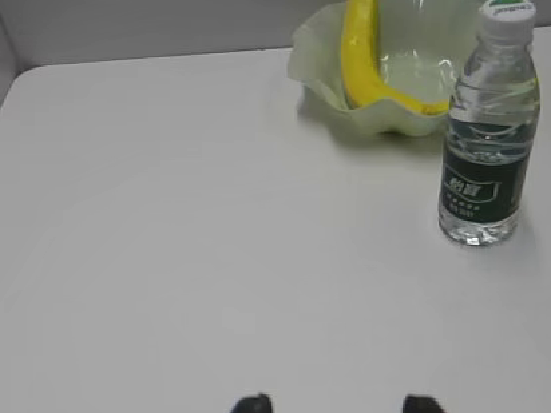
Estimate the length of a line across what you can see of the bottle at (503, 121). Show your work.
True size ≈ 5.3 cm
Endpoints: (450, 115), (535, 126)
Size in the image = √((535 − 450)² + (126 − 115)²) = 86 px
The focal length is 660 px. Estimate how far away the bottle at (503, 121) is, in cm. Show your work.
Distance = focal length × true size ÷ size in the image = 660 × 5.3 ÷ 86 = 40.7 cm
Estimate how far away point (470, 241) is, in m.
0.483
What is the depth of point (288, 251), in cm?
49.5
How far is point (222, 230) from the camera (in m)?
0.515
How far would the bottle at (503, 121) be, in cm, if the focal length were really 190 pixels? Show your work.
Distance = focal length × true size ÷ size in the image = 190 × 5.3 ÷ 86 = 11.7 cm
